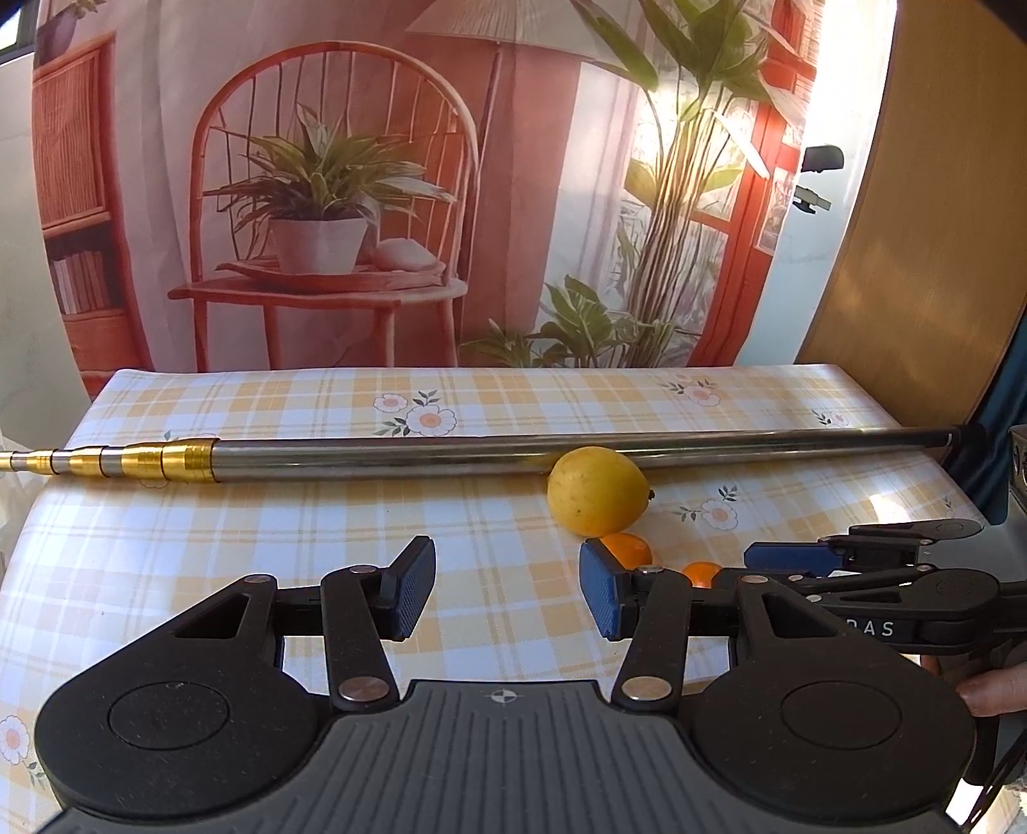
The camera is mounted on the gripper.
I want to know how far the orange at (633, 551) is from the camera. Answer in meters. 0.25 meters.
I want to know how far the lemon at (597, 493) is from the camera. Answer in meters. 0.27 meters.
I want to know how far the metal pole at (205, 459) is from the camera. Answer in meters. 0.27 meters.
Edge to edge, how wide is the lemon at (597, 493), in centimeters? Best guess: 6 centimeters.
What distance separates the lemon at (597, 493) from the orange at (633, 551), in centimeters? Around 4 centimeters.
